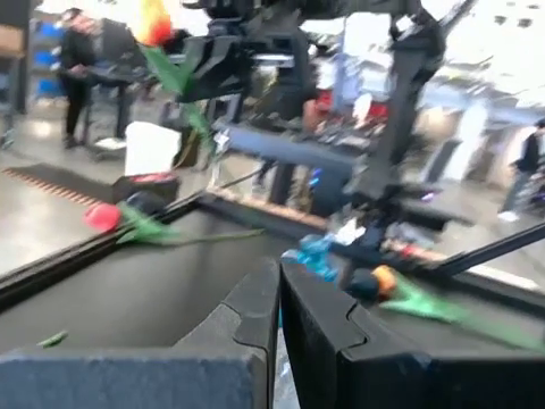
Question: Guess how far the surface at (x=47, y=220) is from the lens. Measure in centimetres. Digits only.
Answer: 239.0

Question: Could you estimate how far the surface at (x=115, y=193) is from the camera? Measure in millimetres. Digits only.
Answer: 2362

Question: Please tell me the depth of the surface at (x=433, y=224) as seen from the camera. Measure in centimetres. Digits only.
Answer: 105.8

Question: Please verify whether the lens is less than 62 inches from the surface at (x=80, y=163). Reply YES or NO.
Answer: NO.

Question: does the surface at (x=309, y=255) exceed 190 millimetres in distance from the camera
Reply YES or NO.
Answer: YES.

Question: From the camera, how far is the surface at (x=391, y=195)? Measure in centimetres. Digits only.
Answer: 68.0

